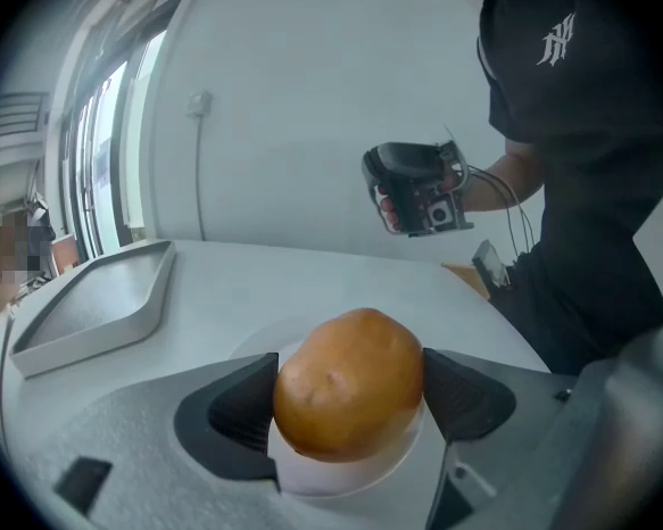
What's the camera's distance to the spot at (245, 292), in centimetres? 30.0 cm.
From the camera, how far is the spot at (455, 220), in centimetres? 18.2 cm.
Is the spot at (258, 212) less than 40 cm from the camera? Nope.
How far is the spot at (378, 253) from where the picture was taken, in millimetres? 584 mm.
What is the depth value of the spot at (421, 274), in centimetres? 38.5 cm.
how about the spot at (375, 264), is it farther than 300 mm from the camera Yep.
